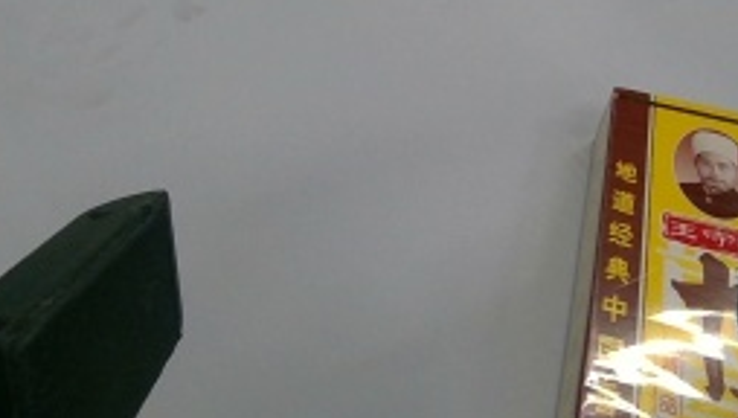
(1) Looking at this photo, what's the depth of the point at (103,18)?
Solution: 243 mm
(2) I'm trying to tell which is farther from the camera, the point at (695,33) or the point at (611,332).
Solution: the point at (695,33)
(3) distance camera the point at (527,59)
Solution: 230 mm
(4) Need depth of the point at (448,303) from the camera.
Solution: 169 mm
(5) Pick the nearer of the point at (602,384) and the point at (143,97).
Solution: the point at (602,384)
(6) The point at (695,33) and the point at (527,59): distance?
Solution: 72 mm
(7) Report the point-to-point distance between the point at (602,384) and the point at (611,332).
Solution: 13 mm
